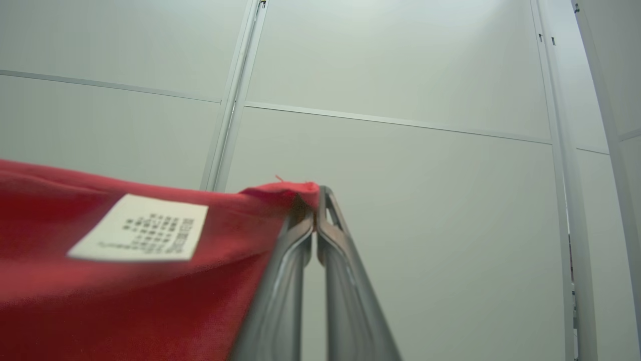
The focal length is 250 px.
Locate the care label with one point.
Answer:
(140, 227)

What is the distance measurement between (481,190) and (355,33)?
2.094 feet

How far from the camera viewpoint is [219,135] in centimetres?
72.7

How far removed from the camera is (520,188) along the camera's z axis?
0.722 metres

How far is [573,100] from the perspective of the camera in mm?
675

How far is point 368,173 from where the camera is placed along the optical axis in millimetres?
720

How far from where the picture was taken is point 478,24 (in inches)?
32.89

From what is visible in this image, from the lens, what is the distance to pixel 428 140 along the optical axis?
0.746 metres

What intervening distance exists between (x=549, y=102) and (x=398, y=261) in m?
0.723

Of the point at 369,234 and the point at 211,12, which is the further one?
the point at 211,12

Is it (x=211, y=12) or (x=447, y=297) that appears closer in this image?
(x=447, y=297)

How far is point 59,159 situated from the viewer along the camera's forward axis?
69.6cm

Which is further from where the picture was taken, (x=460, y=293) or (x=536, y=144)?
(x=536, y=144)

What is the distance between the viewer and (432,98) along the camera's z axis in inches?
30.34

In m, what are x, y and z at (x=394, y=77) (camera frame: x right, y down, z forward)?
(0.246, -0.321, 0.784)

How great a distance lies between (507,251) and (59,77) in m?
1.482

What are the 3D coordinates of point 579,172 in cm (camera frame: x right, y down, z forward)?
(75.7, -1.6, 67.4)

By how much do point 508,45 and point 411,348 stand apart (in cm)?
101.0
